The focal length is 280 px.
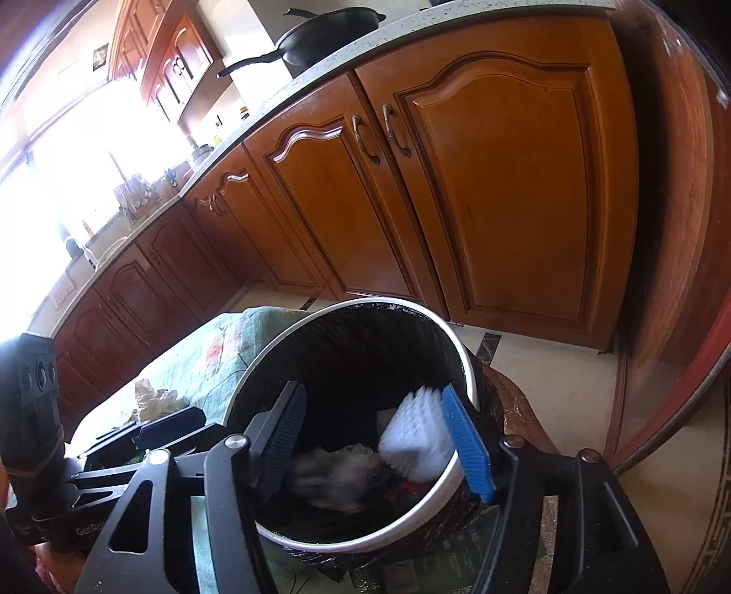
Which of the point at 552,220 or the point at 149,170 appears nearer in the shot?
the point at 552,220

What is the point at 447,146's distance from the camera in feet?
1.310

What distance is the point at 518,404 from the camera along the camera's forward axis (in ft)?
1.315

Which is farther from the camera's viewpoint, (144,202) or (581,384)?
(144,202)

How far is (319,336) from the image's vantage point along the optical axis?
0.842ft

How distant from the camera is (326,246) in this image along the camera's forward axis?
2.675 feet

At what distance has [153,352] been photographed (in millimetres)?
1183

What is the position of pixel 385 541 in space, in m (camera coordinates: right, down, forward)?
(0.008, 0.113, 0.105)

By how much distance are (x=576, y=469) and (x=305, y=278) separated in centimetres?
104.3

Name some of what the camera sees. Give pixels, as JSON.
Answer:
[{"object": "white foam net", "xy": [413, 438]}]

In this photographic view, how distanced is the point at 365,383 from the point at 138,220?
5.989ft

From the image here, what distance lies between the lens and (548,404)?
51.8 cm

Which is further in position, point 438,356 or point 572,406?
point 572,406

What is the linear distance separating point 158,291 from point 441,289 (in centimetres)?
138.2

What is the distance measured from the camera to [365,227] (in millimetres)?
665

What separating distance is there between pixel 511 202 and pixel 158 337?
162.6 centimetres

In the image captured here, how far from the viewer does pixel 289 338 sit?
250mm

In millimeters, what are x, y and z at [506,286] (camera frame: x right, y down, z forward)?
(296, -57, 553)
